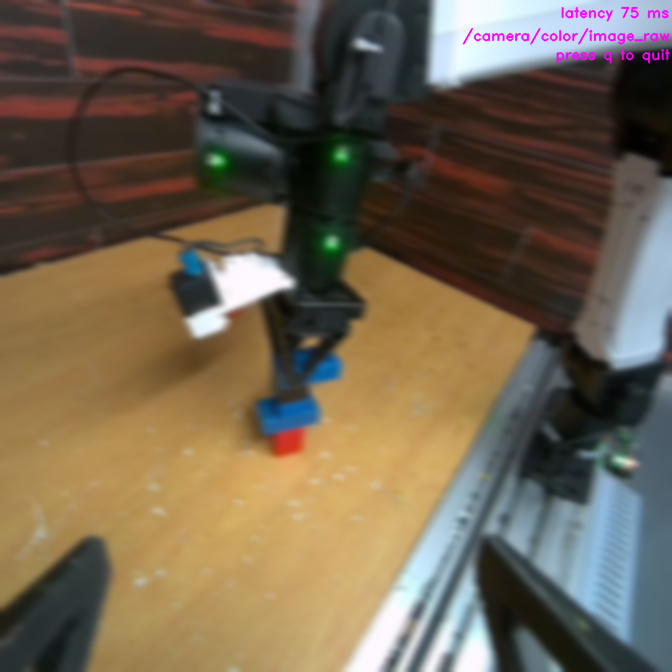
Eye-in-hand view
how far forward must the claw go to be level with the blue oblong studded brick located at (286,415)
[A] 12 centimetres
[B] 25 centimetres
[B]
